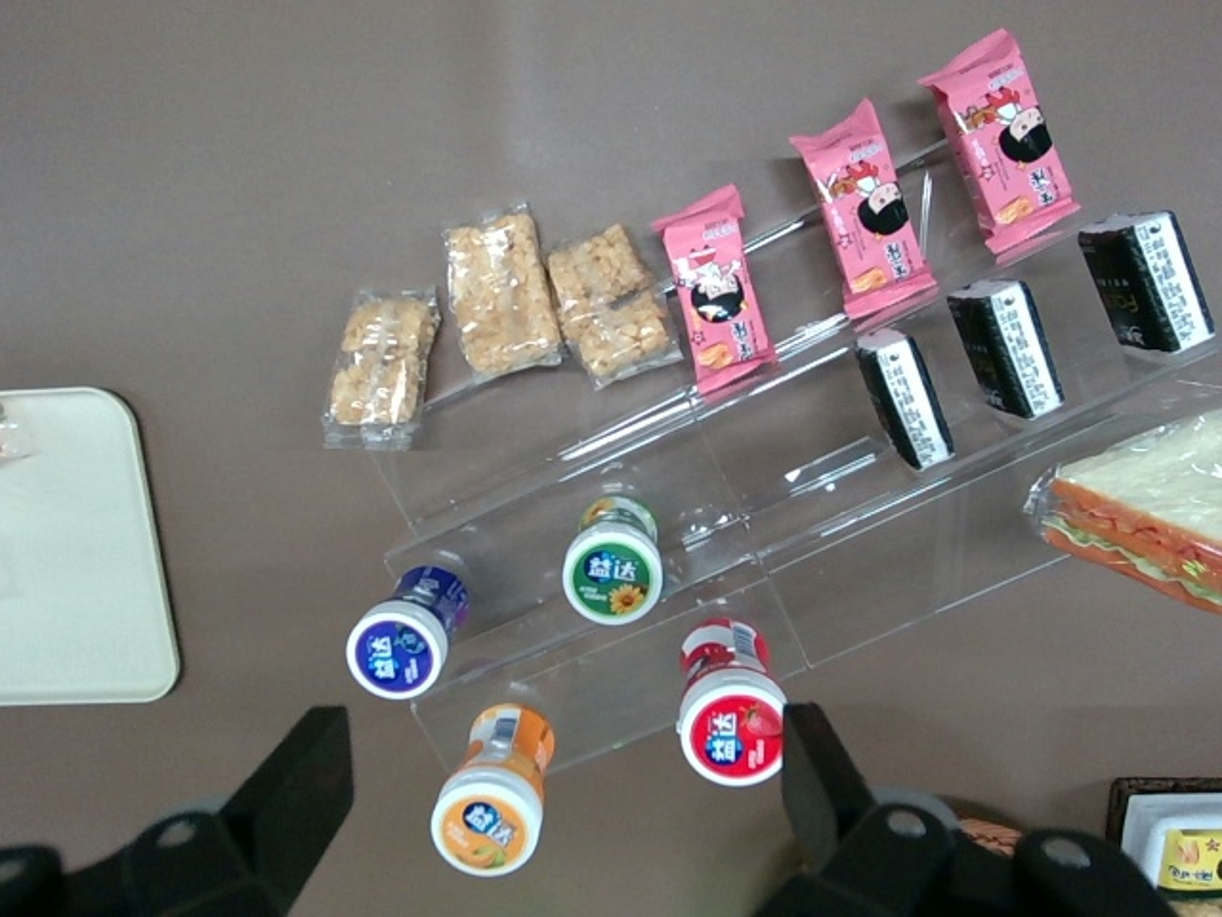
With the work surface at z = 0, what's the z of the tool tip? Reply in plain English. To bring its tips level with the work surface, the hand must descend 0.413 m.
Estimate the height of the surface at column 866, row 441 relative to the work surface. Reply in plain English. Measured up from the work surface, the surface at column 866, row 441 is at 0.000 m.
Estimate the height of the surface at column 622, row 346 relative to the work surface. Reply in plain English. Relative to the work surface, the height of the surface at column 622, row 346 is 0.058 m.
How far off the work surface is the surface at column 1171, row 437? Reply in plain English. Relative to the work surface, the height of the surface at column 1171, row 437 is 0.189 m.
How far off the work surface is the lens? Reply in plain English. The lens's height over the work surface is 0.553 m.
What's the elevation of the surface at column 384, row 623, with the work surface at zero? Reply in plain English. Measured up from the work surface, the surface at column 384, row 623 is at 0.171 m.
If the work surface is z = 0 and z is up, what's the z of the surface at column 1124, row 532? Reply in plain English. The surface at column 1124, row 532 is 0.199 m above the work surface.
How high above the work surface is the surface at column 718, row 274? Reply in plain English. The surface at column 718, row 274 is 0.067 m above the work surface.
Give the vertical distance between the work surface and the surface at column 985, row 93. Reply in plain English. Measured up from the work surface, the surface at column 985, row 93 is at 0.063 m.
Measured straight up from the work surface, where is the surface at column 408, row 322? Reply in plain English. The surface at column 408, row 322 is 0.027 m above the work surface.
